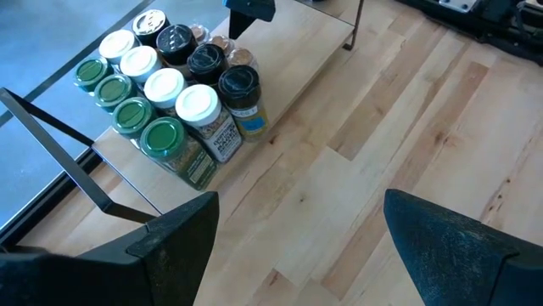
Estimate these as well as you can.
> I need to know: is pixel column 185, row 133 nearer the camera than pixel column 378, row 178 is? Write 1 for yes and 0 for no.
1
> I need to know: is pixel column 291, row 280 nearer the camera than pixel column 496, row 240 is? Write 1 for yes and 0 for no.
0
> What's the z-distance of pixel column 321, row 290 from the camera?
About 33.4 centimeters.
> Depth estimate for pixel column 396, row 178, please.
About 38.0 centimeters.
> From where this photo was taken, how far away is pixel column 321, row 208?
About 37.4 centimeters.
